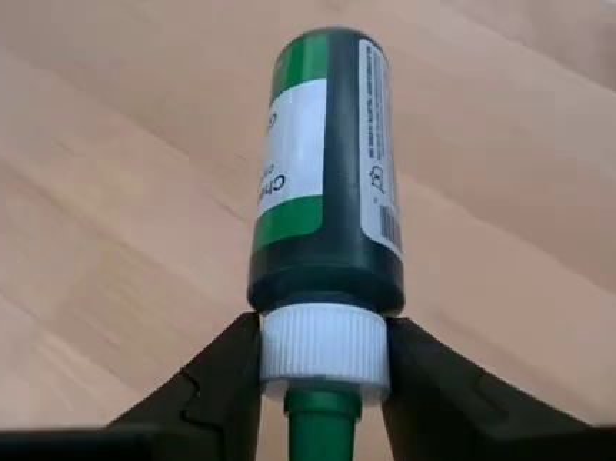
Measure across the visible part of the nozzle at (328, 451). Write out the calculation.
Real span ≈ 1.2 cm
Edge pixels: (289, 451), (352, 451)
Span in pixels = 352 − 289 = 63 px
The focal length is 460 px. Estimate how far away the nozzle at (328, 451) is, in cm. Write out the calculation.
Distance from the camera = focal length × real span / span in pixels = 460 × 1.2 / 63 = 8.8 cm
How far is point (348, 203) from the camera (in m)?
0.10
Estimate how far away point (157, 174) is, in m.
0.21
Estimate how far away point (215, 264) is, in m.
0.20
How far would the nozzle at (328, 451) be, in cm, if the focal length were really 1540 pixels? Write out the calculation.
Distance from the camera = focal length × real span / span in pixels = 1540 × 1.2 / 63 = 29.3 cm
